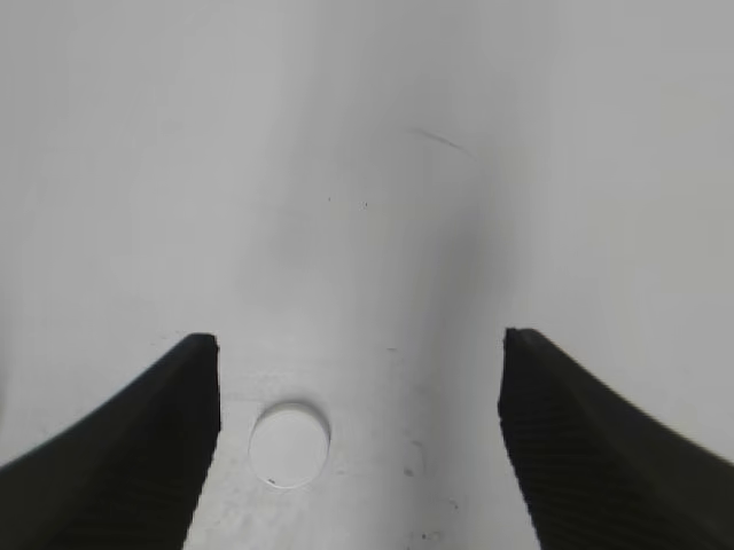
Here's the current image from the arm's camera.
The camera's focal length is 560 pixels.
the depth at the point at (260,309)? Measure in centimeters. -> 28.1 cm.
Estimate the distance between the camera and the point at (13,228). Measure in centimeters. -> 27.5 cm.
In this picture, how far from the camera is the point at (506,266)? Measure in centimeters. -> 29.0 cm.
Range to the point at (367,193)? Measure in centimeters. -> 28.6 cm.
